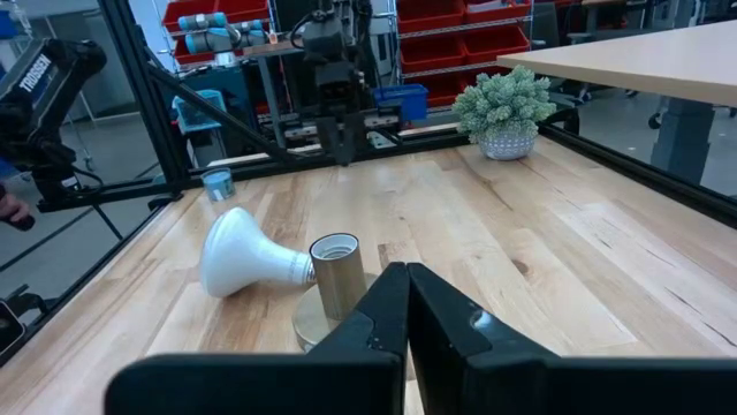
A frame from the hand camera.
1. Which is farther from the spot the photo was taken from, the socket or the spot at pixel (633, 115)? (Use "N/A" if it's out of view.)
The spot at pixel (633, 115).
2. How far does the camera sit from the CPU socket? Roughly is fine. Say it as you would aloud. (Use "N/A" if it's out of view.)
N/A
